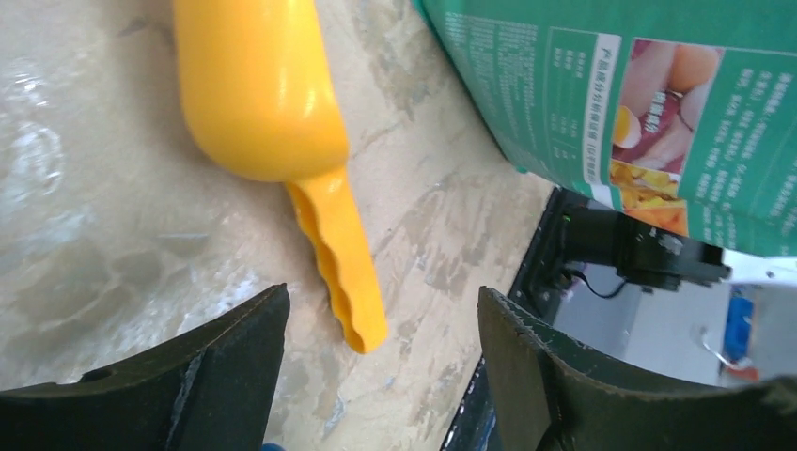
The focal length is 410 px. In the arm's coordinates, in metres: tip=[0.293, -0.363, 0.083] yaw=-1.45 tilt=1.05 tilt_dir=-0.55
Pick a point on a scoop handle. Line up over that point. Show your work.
Scoop handle: at (322, 197)
Spot straight below the gripper: (275, 267)
Offset right in the picture: about 0.001 m
Offset up in the picture: about 0.035 m
Picture right, in the arm's axes = (cos(yaw), sin(yaw)) = (cos(-1.45), sin(-1.45)) = (0.121, -0.993)
Picture up, in the arm's axes = (-sin(yaw), cos(yaw)) = (0.993, 0.121)
Move = offset right * picture right + offset up * picture up = 0.001 * (0.121, -0.993) + 0.035 * (0.993, 0.121) = (0.035, 0.003) m
New position = tip + move = (0.293, -0.363) + (0.035, 0.003) = (0.328, -0.360) m
Length of the move = sqrt(0.035^2 + 0.003^2) = 0.035 m
Lined up before the move (within 0.02 m)? 0.035 >= 0.02, so no
